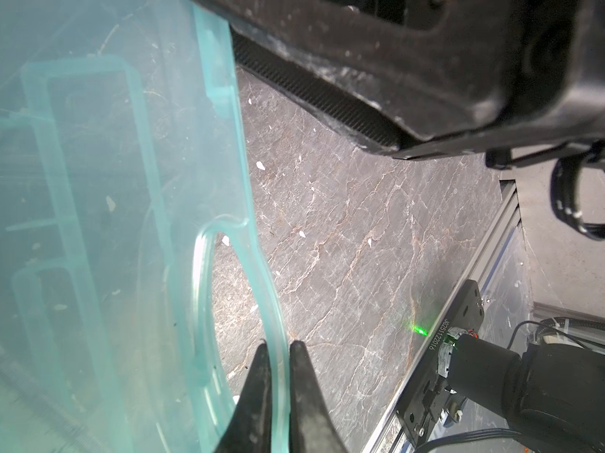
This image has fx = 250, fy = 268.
In this image, the depth of the spot at pixel (555, 357) is roughly 0.25m.
The estimated depth of the spot at pixel (262, 231) from the camera is 0.16m.
Relative to the camera, the spot at pixel (546, 365) sits at a depth of 0.25m.
From the viewpoint of this photo, the spot at pixel (469, 349) is 0.30m away.
In this image, the depth of the spot at pixel (523, 216) is roughly 0.49m.
